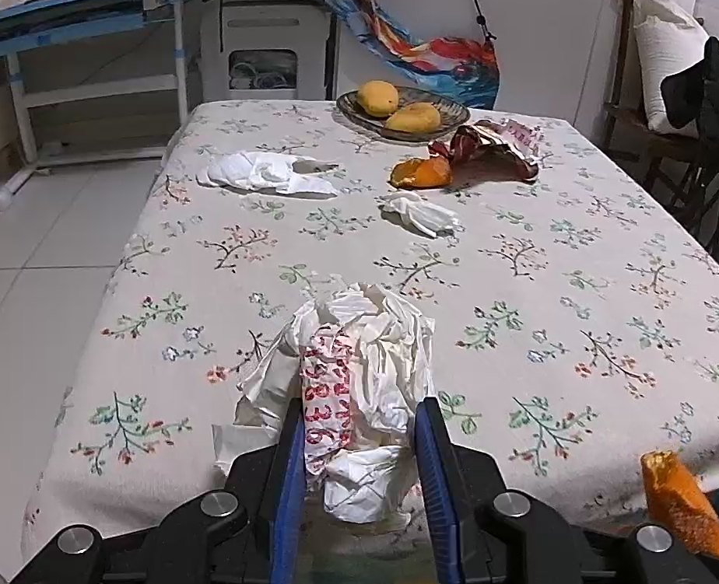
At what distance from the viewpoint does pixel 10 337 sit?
77.9cm

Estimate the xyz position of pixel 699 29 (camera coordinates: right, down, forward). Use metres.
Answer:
(1.026, -0.790, 1.011)

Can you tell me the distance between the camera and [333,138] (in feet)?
1.566

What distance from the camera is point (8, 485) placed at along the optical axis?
21.47 inches

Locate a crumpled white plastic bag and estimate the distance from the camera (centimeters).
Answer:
(354,379), 11.4 centimeters

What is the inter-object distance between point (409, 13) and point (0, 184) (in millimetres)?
1387

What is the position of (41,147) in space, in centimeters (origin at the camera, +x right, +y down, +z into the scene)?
(-114.1, -52.1, 139.4)

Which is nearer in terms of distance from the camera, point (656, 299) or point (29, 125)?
point (656, 299)

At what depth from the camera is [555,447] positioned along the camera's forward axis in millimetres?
208

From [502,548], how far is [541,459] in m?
0.153

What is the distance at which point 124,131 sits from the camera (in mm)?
1466

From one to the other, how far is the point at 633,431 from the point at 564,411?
1.63 inches

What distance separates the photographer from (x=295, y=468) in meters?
0.093

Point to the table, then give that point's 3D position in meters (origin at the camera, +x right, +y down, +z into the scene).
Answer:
[556, 293], at (0.133, 0.001, 0.305)

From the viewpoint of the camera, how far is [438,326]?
0.898 feet

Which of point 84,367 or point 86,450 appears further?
point 84,367

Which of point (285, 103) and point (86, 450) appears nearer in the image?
point (86, 450)

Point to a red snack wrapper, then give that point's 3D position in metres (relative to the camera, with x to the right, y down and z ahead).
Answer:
(490, 149), at (0.119, -0.129, 0.412)

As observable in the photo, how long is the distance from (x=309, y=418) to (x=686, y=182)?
1.439m

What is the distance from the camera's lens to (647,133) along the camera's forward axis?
44.78 inches
